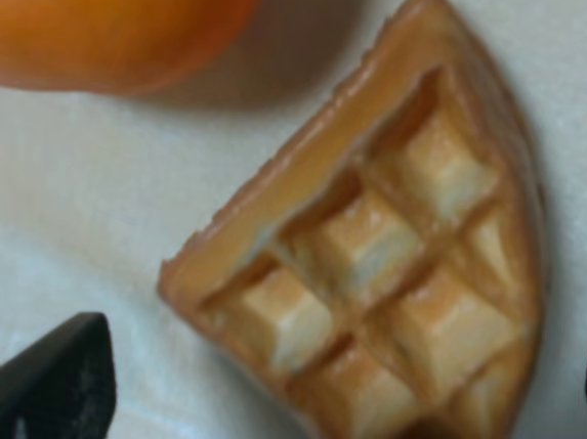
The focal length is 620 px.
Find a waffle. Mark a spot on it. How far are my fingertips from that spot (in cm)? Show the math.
Where the fingertips would meet: pixel (342, 349), depth: about 12.0 cm
Waffle: pixel (389, 275), depth: about 11.0 cm
Ahead = object depth - fingertip depth = 11.0 - 12.0 = -1.0 cm
Right of the fingertips: about 0.8 cm
Down from the fingertips: about -1.5 cm
Distance = sqrt(ahead^2 + right^2 + down^2) = sqrt((-1.0)^2 + 0.8^2 + (-1.5)^2) = 2.0 cm
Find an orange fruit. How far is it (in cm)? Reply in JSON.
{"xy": [123, 9], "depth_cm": 9.8}
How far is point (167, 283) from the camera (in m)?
0.119
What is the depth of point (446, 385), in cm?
11.3
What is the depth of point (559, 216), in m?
0.142
